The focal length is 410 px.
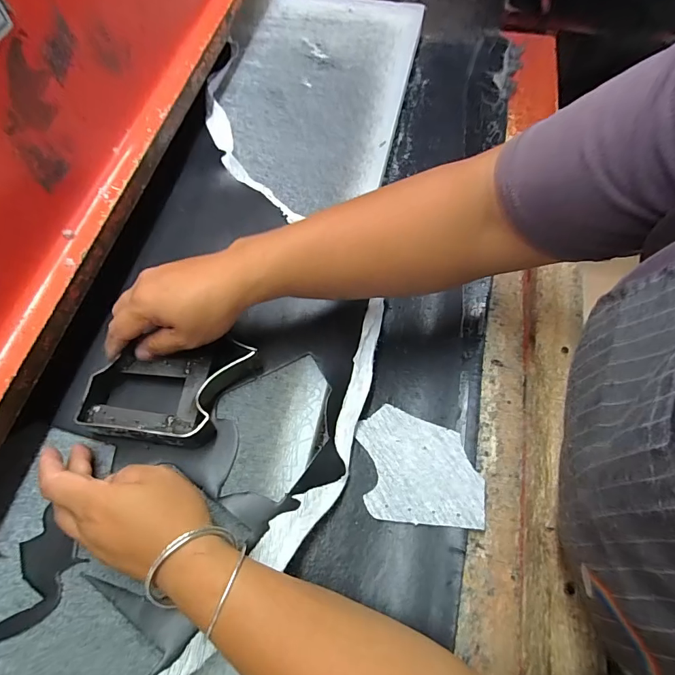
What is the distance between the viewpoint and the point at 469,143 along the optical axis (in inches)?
23.52

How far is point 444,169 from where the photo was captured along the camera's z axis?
13.37 inches

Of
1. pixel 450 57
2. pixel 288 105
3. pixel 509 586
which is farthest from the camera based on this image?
pixel 450 57

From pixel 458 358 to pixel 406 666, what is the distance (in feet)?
0.901

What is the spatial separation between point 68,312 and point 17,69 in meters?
0.173

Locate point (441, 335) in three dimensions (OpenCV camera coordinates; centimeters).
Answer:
(11.1, 0.0, 44.8)

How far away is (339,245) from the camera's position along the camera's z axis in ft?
1.080

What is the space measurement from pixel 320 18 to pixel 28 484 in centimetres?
74.9

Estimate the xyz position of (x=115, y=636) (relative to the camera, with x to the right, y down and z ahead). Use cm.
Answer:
(-16.2, 21.8, 27.3)

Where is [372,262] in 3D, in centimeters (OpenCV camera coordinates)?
(2.7, -5.8, 33.7)

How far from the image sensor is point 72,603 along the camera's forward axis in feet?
0.925

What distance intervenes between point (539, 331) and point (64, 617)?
1.533 ft

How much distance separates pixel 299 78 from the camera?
61.4 cm

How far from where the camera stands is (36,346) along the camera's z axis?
12.62 inches

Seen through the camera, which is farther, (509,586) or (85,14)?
(85,14)

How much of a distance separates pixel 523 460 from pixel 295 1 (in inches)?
30.22

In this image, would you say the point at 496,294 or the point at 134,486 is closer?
the point at 134,486

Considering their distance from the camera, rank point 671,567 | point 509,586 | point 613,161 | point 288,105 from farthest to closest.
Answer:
1. point 288,105
2. point 509,586
3. point 613,161
4. point 671,567

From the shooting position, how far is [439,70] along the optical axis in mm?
676

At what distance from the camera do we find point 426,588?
0.314 m

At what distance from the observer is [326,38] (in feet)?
2.174

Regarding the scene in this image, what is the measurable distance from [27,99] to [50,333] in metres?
0.173

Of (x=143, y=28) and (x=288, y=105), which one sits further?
(x=288, y=105)
